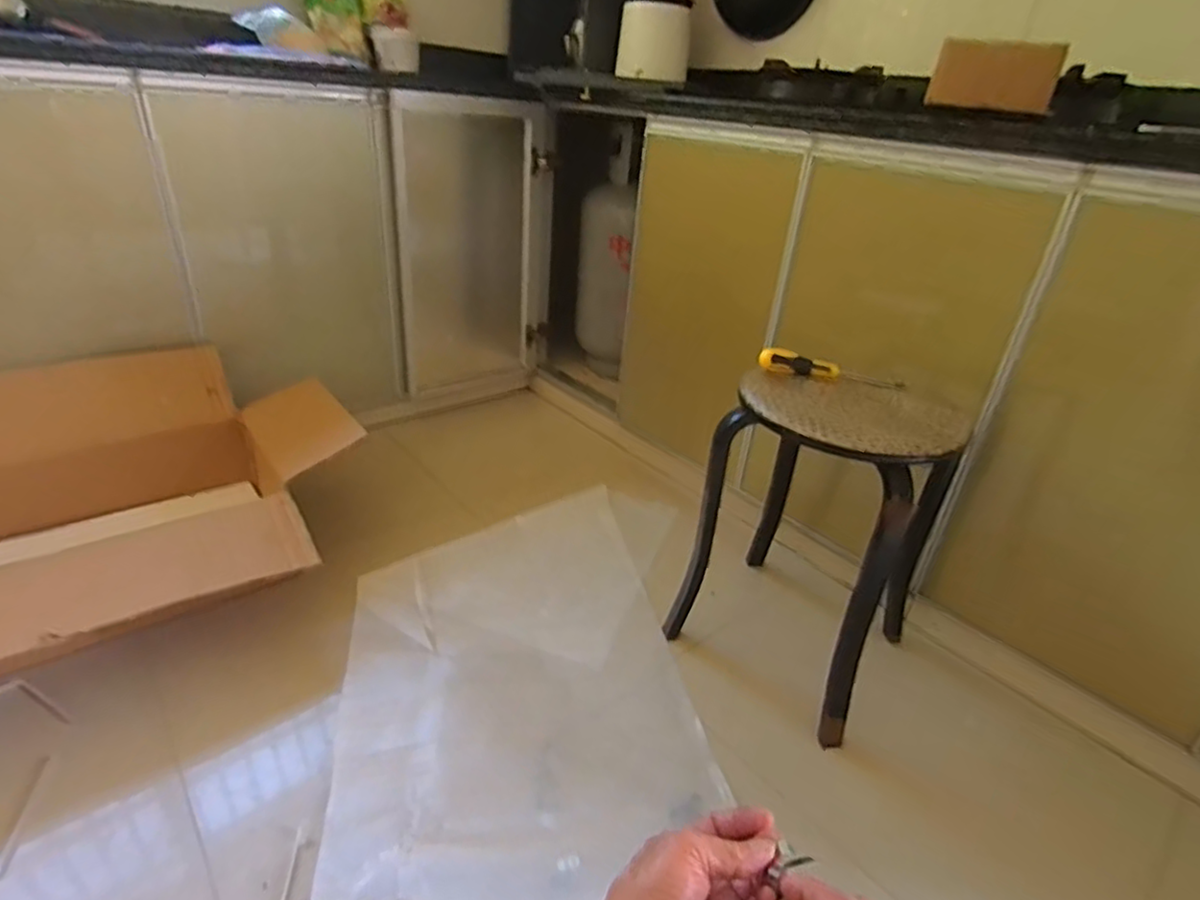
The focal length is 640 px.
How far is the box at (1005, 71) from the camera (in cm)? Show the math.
Edge pixels: (933, 71), (1058, 79)
Physical span ≈ 17.1 cm
Span in the image = √((1058 - 933)² + (79 - 71)²) = 125 px
Distance = focal length × physical span / span in the image = 640 × 17.1 / 125 = 87.6 cm
